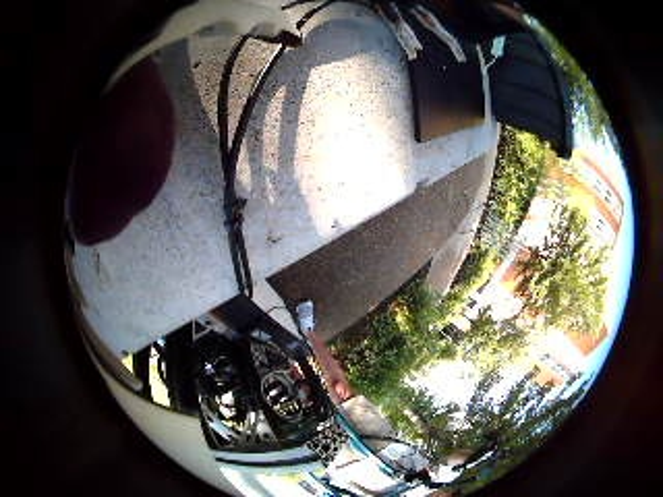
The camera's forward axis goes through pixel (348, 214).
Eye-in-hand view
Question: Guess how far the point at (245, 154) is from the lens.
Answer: About 3.5in

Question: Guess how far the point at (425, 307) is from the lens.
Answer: About 64.0in

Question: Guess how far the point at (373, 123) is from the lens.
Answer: About 5.2in

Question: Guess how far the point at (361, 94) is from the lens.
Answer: About 4.4in

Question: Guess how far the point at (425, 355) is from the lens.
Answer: About 49.2in

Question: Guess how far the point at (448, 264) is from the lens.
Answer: About 108.5in

